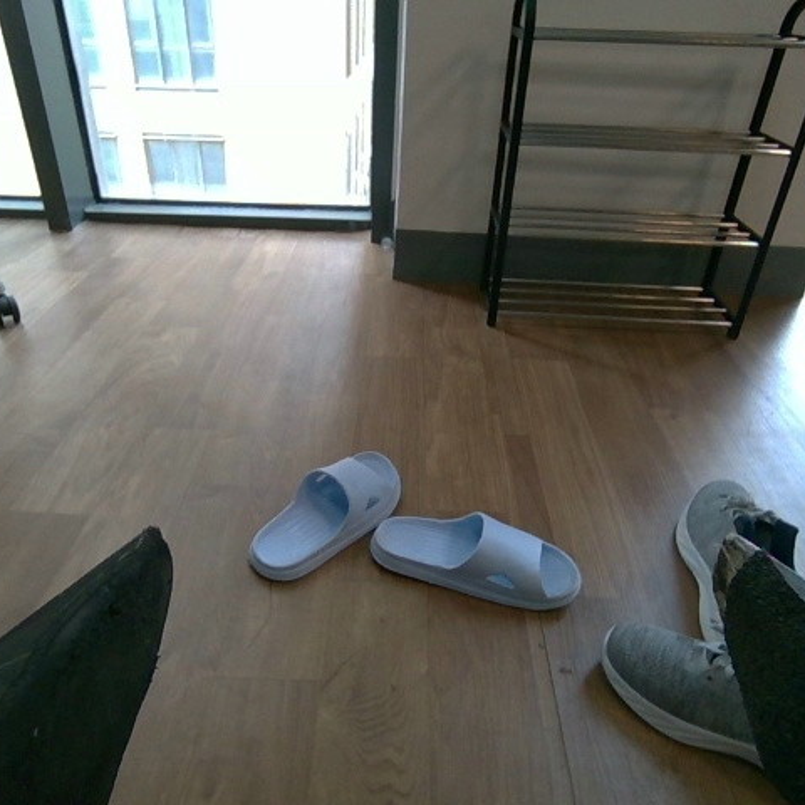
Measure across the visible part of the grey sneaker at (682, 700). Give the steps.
Actual span ≈ 9.2 cm
Endpoints: (672, 737), (700, 641)
Apparent span = √((700 − 672)² + (737 − 641)²) = 100 px
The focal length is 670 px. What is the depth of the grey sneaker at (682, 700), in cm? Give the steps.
Distance from the camera = focal length × actual span ÷ apparent span = 670 × 9.2 ÷ 100 = 61.6 cm
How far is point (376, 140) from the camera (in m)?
1.593
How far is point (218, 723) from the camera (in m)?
0.590
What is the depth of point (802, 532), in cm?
80.8
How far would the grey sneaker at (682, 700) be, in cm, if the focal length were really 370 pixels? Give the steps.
Distance from the camera = focal length × actual span ÷ apparent span = 370 × 9.2 ÷ 100 = 34.0 cm
